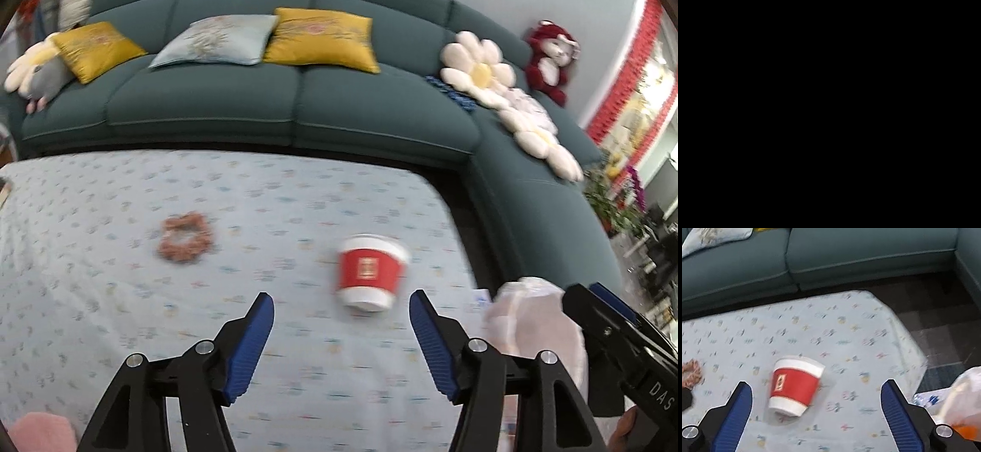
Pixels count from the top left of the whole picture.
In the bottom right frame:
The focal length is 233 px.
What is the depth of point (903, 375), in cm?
34.8
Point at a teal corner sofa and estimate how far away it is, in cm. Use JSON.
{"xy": [852, 240], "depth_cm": 81.0}
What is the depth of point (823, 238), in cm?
83.4
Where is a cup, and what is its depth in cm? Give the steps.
Location: (794, 387)
Edges: (771, 379), (816, 392)
Size in pixels = sqrt((816 - 771)**2 + (392 - 379)**2) = 47 px
True size ~ 7.3 cm
Depth = focal length * true size / size in pixels = 233 * 7.3 / 47 = 36.2 cm
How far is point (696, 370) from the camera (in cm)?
42.9
